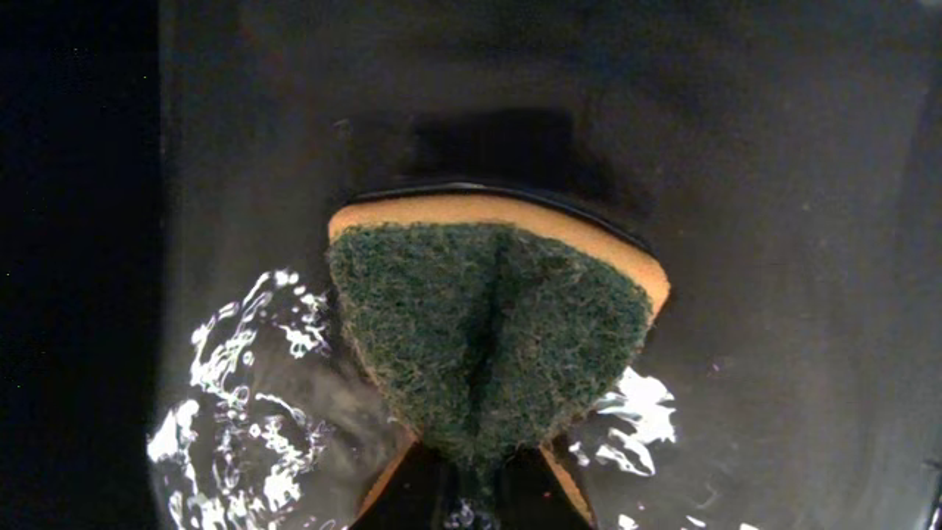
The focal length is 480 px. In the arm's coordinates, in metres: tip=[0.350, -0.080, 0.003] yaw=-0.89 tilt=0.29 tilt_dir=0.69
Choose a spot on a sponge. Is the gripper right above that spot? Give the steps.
Sponge: pixel (502, 301)
Going straight down, the gripper lands at: (467, 435)
Gap right in the picture ≈ 0.006 m
Gap up in the picture ≈ 0.028 m
Picture right, in the arm's axes = (cos(yaw), sin(yaw)) = (cos(-0.89), sin(-0.89)) = (0.629, -0.777)
Picture up, in the arm's axes = (-sin(yaw), cos(yaw)) = (0.777, 0.629)
Move = gap right * picture right + gap up * picture up = 0.006 * (0.629, -0.777) + 0.028 * (0.777, 0.629) = (0.026, 0.013) m
New position = tip + move = (0.350, -0.080) + (0.026, 0.013) = (0.376, -0.067) m
Distance to move = sqrt(0.026^2 + 0.013^2) = 0.029 m
Lined up (within 0.02 m)? 0.029 >= 0.02, so no
